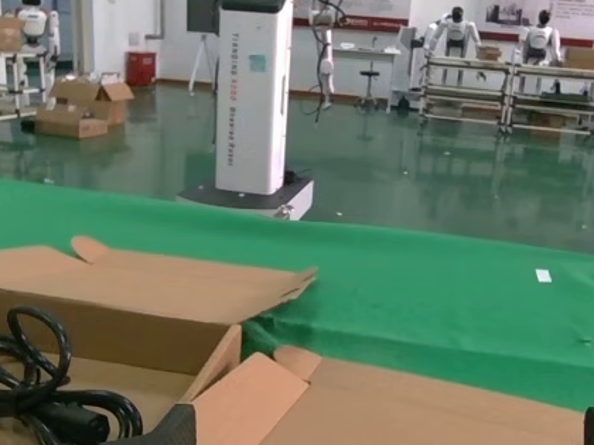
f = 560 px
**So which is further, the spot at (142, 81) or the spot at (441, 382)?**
The spot at (142, 81)

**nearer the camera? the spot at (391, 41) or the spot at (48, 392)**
The spot at (48, 392)

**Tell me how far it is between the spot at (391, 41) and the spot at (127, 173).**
3.97 m

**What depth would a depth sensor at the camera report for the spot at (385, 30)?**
6.61 m

